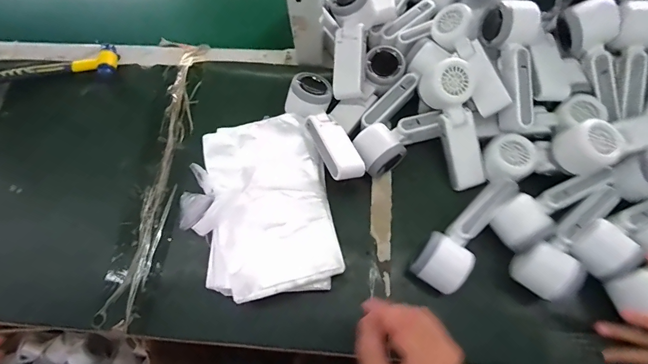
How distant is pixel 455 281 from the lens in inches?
16.18

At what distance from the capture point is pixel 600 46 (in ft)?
1.54

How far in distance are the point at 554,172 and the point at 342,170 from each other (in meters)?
0.28

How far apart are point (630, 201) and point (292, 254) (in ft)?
1.36

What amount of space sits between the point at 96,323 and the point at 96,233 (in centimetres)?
20.8

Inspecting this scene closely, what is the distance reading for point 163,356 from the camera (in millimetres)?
728

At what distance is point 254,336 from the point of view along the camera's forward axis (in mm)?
441

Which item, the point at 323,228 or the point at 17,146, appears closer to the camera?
the point at 323,228

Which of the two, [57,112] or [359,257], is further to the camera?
[57,112]

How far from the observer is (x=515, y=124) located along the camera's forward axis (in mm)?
455

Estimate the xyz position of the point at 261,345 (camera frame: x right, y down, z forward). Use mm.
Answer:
(-77, 200, 440)

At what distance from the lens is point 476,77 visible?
17.59 inches

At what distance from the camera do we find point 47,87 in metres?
0.58

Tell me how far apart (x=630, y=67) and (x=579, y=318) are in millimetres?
332

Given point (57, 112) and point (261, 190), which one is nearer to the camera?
point (261, 190)

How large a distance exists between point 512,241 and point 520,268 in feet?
0.10

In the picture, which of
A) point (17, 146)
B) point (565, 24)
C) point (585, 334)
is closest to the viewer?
point (585, 334)

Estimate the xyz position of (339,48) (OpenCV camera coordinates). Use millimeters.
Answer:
(22, -183, 494)

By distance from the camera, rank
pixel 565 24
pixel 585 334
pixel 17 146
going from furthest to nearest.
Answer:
1. pixel 17 146
2. pixel 565 24
3. pixel 585 334

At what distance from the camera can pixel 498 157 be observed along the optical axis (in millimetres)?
462

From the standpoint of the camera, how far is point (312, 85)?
494 mm

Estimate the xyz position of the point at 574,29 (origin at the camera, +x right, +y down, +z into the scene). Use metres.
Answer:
(0.328, -0.200, 0.471)

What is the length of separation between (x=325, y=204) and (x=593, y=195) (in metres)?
0.33
